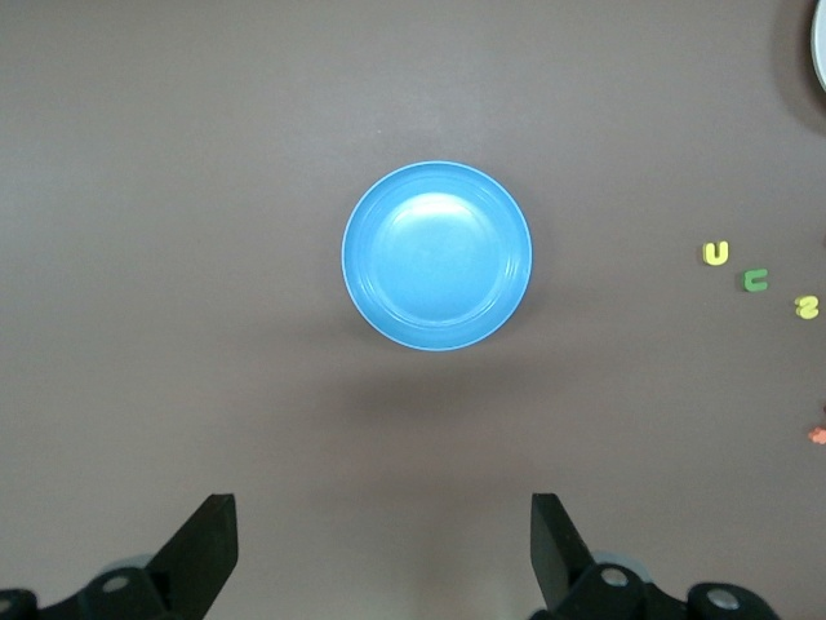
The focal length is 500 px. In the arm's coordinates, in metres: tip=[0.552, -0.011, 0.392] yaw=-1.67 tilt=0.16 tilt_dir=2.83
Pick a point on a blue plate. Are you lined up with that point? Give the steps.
Blue plate: at (436, 238)
Spot straight below the gripper: (419, 287)
Gap right in the image ≈ 0.020 m
Gap up in the image ≈ 0.052 m
Image right, in the arm's axes = (cos(yaw), sin(yaw)) = (cos(-1.67), sin(-1.67)) = (-0.099, -0.995)
Image up, in the arm's axes = (-sin(yaw), cos(yaw)) = (0.995, -0.099)
Move = gap right × image right + gap up × image up = 0.020 × (-0.099, -0.995) + 0.052 × (0.995, -0.099) = (0.050, -0.025) m
Goal = tip + move = (0.552, -0.011) + (0.050, -0.025) = (0.602, -0.036) m
Length of the move = √(0.050² + (-0.025)²) = 0.056 m
Lined up (within 0.02 m)? 0.056 ≥ 0.02, so no
